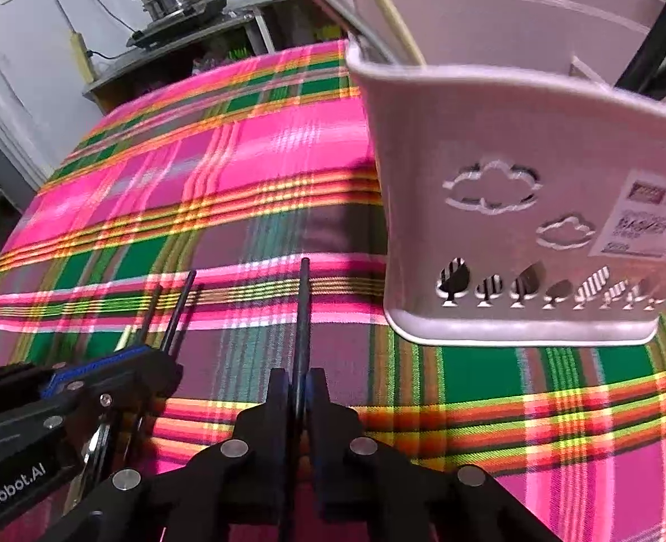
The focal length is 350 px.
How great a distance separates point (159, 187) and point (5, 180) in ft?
6.454

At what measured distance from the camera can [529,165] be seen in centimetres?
7.1

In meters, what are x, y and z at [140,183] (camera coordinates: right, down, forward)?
(-0.173, -0.083, 0.275)

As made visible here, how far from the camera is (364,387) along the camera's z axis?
0.134m

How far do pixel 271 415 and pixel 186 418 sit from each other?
7.4 cm

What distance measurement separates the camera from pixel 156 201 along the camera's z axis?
248 mm

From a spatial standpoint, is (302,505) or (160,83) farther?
(160,83)

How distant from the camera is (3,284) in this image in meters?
0.247

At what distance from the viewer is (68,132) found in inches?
37.60

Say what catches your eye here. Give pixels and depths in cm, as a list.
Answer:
- pink utensil basket (520, 197): 8.0 cm
- pale stick (384, 4): 7.7 cm

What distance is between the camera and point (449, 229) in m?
0.095

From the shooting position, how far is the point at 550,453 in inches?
4.01

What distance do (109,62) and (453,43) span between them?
1622mm

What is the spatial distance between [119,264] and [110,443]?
129 millimetres

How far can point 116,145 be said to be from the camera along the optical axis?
36.1cm

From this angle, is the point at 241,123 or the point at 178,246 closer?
the point at 178,246

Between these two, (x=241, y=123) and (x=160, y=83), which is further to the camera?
(x=160, y=83)

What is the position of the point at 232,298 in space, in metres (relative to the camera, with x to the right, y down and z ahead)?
(-0.052, 0.014, 0.174)
